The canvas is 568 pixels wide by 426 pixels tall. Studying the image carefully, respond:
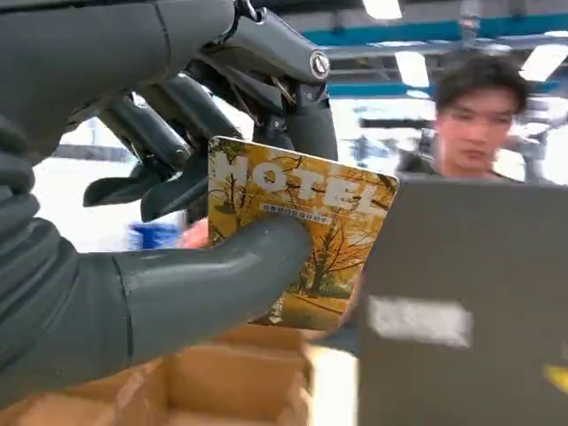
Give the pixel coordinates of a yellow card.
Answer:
(340, 245)

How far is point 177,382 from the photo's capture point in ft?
0.920

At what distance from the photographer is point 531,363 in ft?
0.828

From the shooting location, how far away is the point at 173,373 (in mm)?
278

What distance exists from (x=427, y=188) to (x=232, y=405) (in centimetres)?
20.8

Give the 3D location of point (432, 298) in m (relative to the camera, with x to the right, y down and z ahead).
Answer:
(0.108, 0.062, 0.268)

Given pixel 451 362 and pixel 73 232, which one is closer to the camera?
pixel 451 362

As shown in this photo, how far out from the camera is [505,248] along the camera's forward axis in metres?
0.245

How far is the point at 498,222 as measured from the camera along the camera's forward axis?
244 millimetres

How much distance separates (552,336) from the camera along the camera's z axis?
24.3 centimetres

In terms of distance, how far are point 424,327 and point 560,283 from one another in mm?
95

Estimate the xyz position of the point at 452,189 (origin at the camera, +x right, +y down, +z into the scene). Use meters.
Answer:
(0.115, -0.016, 0.253)

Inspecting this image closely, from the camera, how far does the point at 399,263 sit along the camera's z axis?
10.74 inches

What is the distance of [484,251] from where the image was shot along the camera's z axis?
0.250 m

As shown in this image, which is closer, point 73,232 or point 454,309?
point 454,309

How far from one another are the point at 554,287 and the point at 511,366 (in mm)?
67

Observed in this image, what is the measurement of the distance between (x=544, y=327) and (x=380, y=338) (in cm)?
11.4
